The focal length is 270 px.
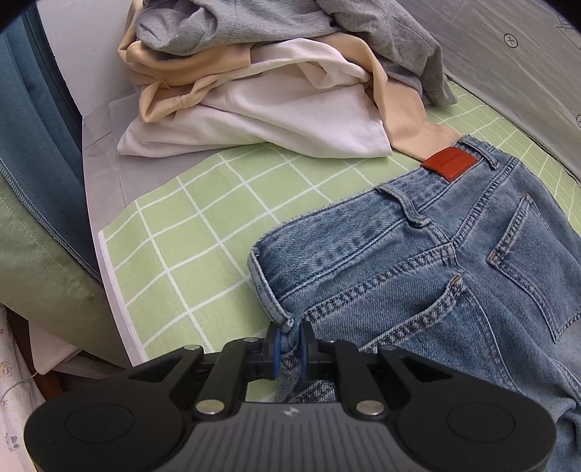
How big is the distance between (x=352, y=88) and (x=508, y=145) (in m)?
0.28

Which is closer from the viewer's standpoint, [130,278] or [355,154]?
[130,278]

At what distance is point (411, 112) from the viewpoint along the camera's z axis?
0.827 feet

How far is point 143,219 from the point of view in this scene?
19.6 cm

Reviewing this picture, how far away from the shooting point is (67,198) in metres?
0.22

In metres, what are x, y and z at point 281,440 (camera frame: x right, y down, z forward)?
(-0.002, 0.038, 0.050)

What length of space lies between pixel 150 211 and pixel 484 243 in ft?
0.88

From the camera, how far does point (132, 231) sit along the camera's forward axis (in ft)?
0.63

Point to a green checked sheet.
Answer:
(189, 232)

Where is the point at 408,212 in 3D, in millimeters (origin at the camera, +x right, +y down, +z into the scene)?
(88, -39, 185)

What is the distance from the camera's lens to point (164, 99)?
0.19 meters

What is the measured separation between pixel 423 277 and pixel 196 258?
152 millimetres

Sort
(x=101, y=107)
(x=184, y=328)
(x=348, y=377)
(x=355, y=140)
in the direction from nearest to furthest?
(x=348, y=377) < (x=184, y=328) < (x=355, y=140) < (x=101, y=107)

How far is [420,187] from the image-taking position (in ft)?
0.66

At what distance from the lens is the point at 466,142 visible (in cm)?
22.5

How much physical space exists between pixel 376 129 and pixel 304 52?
9.3cm

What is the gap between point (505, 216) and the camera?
7.06 inches

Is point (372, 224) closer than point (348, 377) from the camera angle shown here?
No
